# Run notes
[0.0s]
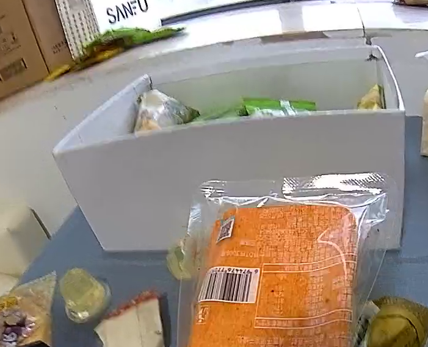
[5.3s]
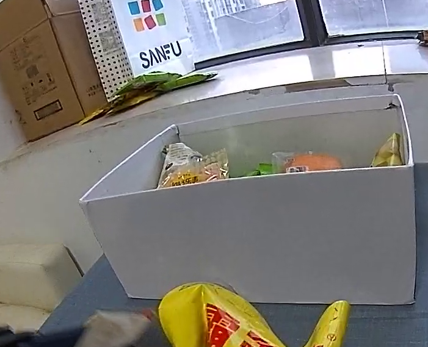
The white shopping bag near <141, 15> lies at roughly 93.2 cm from the camera.
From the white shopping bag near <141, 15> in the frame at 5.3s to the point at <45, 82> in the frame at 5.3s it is 29.6 cm.
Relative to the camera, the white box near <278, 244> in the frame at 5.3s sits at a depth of 27.4 cm.
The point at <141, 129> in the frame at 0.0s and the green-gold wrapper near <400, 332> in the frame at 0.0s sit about 31.6 cm from each other.
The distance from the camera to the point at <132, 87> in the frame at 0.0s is 45.0 cm.
